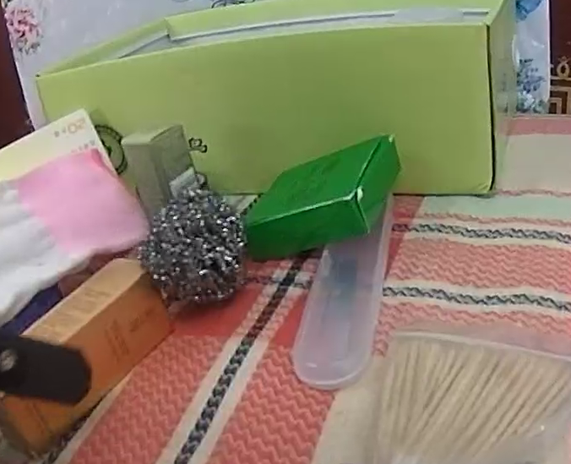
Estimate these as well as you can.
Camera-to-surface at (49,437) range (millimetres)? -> 201 mm
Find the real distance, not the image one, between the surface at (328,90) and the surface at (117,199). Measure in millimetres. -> 122 mm
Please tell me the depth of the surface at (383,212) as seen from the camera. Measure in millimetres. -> 289 mm
